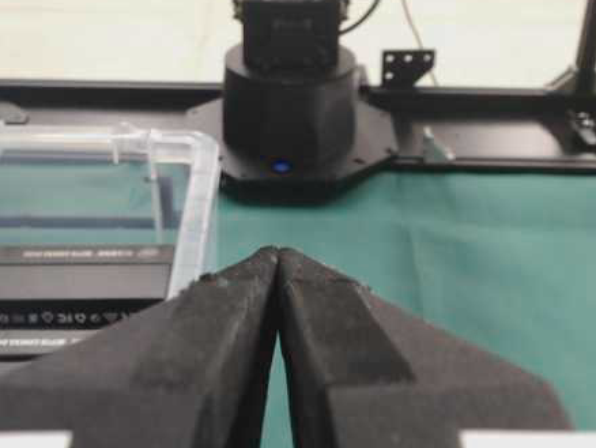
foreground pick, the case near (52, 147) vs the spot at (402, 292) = case near (52, 147)
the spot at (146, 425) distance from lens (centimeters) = 7.9
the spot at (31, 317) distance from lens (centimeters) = 45.1
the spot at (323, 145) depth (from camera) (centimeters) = 76.5
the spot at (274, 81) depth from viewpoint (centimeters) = 73.4
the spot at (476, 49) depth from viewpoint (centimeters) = 244.3
